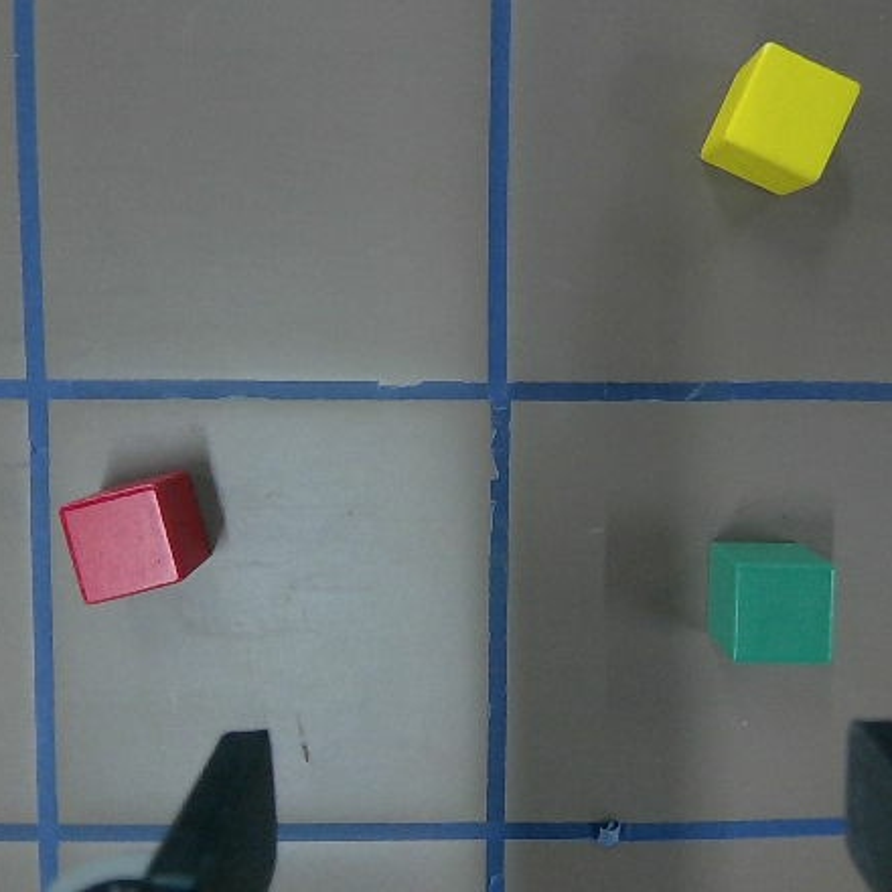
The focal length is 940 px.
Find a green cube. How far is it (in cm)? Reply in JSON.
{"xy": [769, 588], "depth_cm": 45.2}
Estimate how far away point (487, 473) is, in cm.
49.5
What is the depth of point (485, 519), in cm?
49.7
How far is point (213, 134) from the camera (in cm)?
47.8
